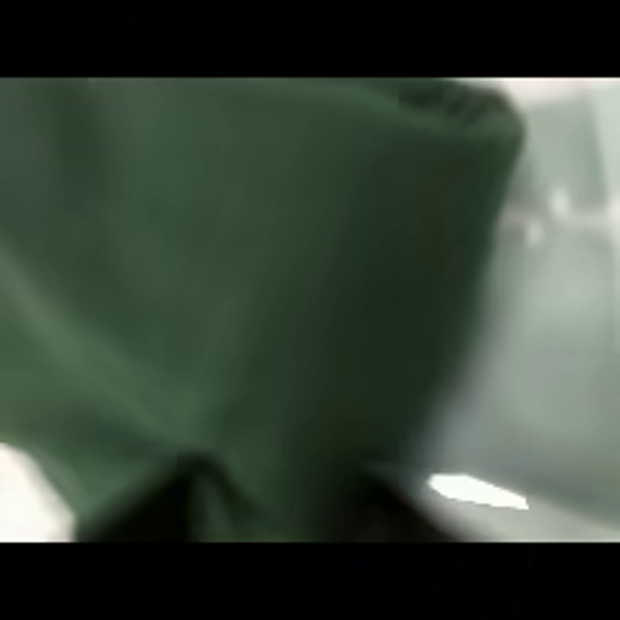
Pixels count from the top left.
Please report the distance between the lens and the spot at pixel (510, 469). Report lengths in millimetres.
147 millimetres
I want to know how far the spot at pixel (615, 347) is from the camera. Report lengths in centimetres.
12.0 centimetres
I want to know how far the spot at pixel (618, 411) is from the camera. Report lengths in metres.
0.126 metres
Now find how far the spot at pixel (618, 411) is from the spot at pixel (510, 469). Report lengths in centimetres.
3.0 centimetres
